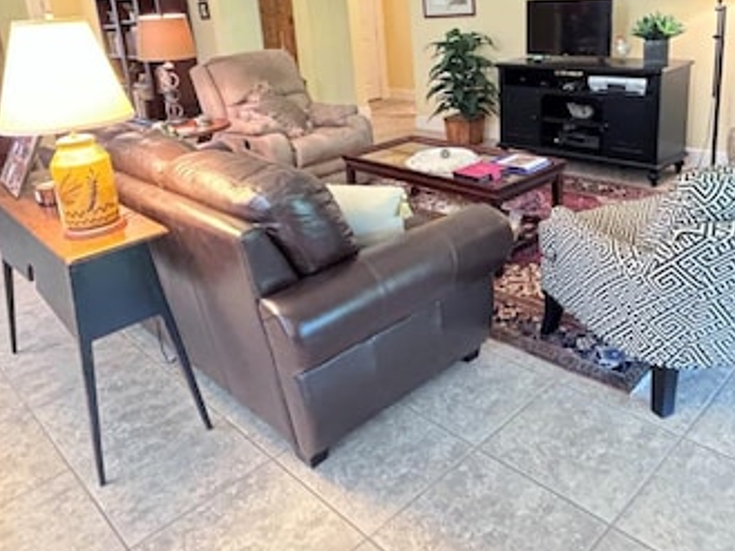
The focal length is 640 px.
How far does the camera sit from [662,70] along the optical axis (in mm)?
3712

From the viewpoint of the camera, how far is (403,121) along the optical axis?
21.7 feet

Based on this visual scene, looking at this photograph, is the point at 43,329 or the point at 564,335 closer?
the point at 564,335

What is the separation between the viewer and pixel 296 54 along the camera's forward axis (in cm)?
643

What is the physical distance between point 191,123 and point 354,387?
2.87 meters

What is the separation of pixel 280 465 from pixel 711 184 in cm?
143

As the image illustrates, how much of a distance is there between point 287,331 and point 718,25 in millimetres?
3632

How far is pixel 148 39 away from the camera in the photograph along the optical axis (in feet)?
12.0

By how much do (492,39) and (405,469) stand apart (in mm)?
4272

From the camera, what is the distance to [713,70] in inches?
153

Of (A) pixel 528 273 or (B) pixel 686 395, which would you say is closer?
(B) pixel 686 395

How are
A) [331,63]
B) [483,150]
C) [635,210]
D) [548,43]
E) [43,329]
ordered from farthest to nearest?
[331,63]
[548,43]
[483,150]
[43,329]
[635,210]

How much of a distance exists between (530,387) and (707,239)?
0.82 metres

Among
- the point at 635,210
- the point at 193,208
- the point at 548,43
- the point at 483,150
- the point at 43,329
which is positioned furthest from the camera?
the point at 548,43

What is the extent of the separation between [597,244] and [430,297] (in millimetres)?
537

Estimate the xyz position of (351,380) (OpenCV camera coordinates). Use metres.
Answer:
(-0.04, 0.29, 1.84)

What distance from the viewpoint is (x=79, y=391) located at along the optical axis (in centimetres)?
242

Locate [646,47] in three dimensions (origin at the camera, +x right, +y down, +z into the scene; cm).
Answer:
(179, -146, 385)

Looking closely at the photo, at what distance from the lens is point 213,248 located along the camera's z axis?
1.71 metres

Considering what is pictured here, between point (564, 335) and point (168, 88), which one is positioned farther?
point (168, 88)

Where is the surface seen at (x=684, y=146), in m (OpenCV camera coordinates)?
(2.21, -0.91, 4.24)

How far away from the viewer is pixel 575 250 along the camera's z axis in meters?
2.01

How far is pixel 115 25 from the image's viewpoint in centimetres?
708
